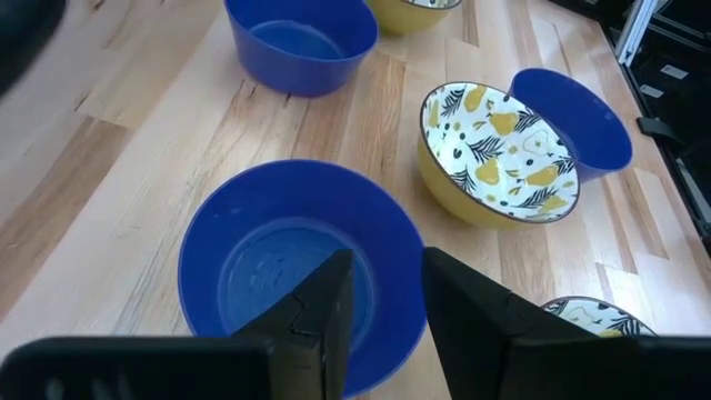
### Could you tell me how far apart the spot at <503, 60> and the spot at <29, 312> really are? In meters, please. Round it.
0.48 meters.

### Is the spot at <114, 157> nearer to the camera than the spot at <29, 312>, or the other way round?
The spot at <29, 312>.

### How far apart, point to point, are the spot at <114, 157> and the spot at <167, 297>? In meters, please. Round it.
0.10 meters.

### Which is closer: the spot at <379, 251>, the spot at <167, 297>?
The spot at <167, 297>.

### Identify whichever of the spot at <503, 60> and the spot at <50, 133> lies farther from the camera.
The spot at <503, 60>.

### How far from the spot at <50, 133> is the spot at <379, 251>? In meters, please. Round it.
0.21 meters.

